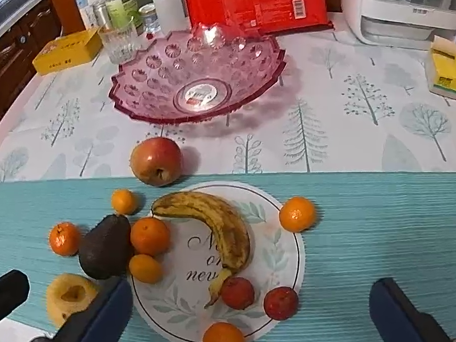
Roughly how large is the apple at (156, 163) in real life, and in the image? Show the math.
True size ≈ 6.1 cm
Opposite edges: (156, 137), (156, 186)
Size in pixels = 186 - 137 = 49 px
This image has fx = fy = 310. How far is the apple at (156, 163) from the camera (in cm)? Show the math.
Depth = focal length × true size / size in pixels = 310 × 6.1 / 49 = 38.6 cm
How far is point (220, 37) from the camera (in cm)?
52.2
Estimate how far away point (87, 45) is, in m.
0.605
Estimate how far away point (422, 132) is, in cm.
42.3
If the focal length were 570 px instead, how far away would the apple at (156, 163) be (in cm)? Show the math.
Depth = focal length × true size / size in pixels = 570 × 6.1 / 49 = 71.0 cm
